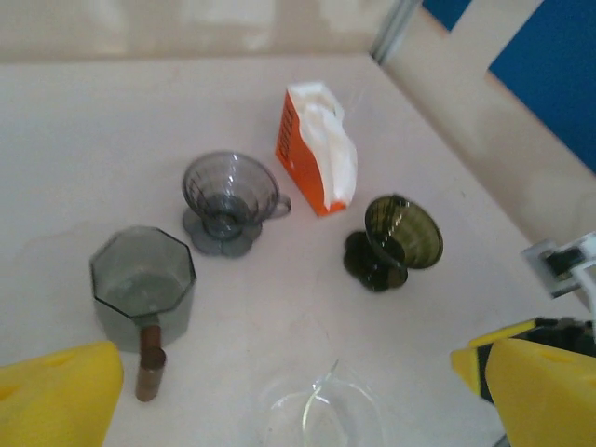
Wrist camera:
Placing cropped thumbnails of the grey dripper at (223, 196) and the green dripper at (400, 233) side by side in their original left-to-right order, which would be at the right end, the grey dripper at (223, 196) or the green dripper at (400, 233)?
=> the green dripper
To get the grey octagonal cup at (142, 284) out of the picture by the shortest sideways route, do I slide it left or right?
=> left
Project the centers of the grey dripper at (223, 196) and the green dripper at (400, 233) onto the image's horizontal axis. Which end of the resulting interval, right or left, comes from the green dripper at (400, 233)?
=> right
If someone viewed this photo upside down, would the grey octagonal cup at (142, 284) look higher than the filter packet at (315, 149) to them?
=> yes
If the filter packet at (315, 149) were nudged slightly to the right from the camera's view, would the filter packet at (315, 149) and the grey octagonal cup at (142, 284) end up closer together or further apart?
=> further apart
